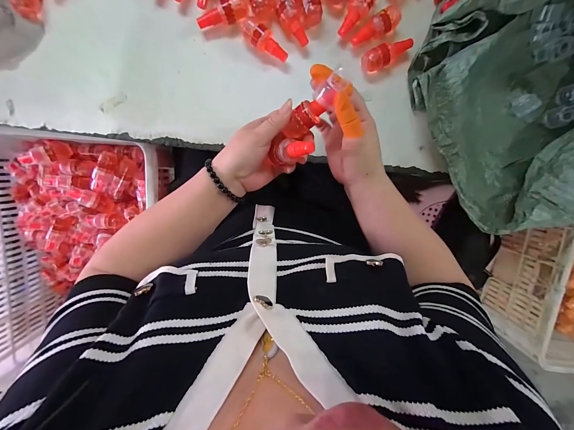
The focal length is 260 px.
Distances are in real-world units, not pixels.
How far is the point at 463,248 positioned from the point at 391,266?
0.569 meters

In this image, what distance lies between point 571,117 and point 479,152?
0.143m

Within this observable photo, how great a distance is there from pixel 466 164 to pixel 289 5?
36.0 centimetres

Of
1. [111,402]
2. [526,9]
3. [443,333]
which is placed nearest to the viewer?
[111,402]

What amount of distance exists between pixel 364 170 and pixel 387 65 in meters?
0.196

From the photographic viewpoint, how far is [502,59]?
1.305 ft

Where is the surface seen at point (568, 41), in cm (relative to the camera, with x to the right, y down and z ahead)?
(42.9, -26.5, 39.2)

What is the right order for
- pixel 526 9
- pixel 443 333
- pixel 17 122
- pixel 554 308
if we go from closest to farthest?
pixel 443 333, pixel 526 9, pixel 17 122, pixel 554 308

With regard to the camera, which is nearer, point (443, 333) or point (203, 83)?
point (443, 333)

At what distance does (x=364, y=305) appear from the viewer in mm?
215

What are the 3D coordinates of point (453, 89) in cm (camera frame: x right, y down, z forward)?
(24.8, -18.7, 38.3)

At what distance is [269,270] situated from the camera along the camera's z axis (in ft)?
0.849

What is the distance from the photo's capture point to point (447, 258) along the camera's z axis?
0.354 metres

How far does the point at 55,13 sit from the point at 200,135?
0.268m

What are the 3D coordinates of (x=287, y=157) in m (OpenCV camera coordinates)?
(0.001, -0.068, 0.306)

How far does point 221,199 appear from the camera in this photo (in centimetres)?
32.6

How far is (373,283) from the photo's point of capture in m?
0.237

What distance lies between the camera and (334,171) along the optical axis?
35.4 cm

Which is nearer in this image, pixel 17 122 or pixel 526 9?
pixel 526 9

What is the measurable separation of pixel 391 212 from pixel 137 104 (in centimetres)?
41.6

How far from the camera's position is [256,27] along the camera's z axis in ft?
1.198

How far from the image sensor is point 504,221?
0.423m

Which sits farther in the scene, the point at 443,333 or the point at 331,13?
the point at 331,13
